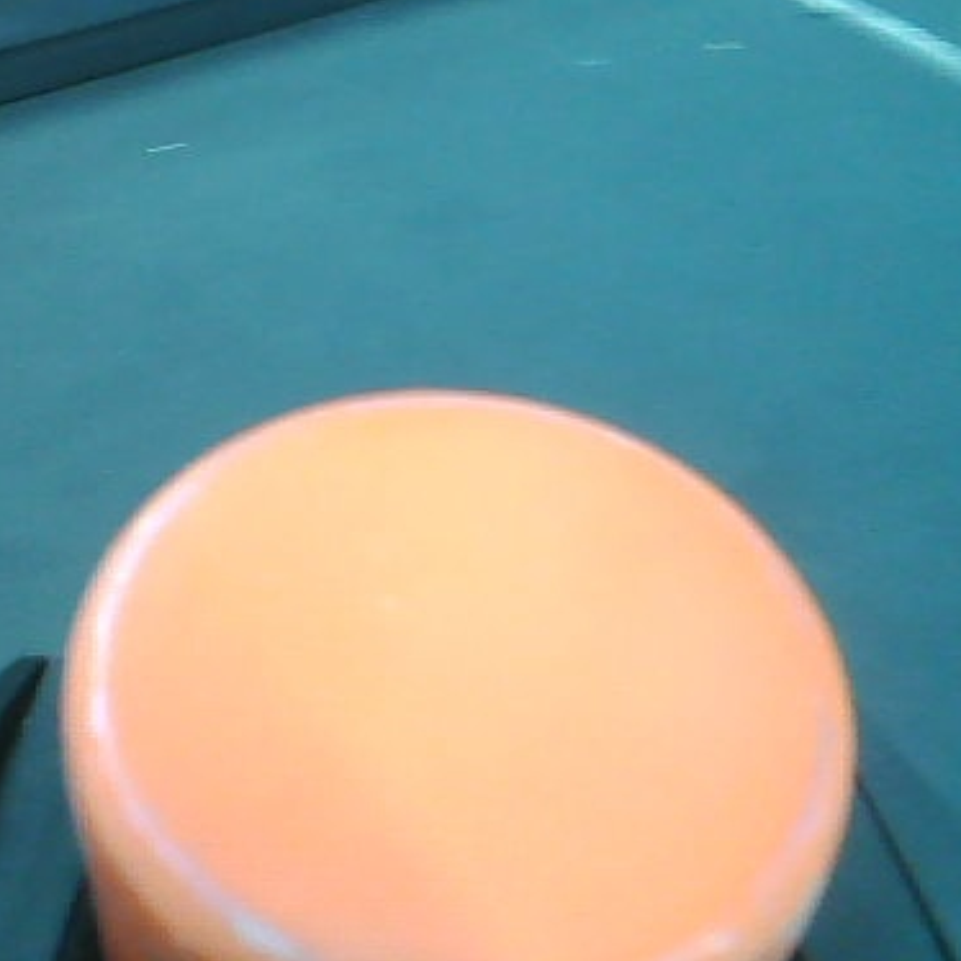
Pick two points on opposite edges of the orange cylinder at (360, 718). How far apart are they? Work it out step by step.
Actual size ≈ 5.4 cm
Edges: (62, 718), (854, 718)
Apparent size = 854 - 62 = 792 px
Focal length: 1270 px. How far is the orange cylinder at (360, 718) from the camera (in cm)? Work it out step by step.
Distance from the camera = focal length × actual size / apparent size = 1270 × 5.4 / 792 = 8.7 cm
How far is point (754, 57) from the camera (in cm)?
90.0
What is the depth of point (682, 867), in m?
0.078
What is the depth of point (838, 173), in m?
0.789
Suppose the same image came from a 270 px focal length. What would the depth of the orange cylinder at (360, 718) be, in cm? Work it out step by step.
Distance from the camera = focal length × actual size / apparent size = 270 × 5.4 / 792 = 1.8 cm
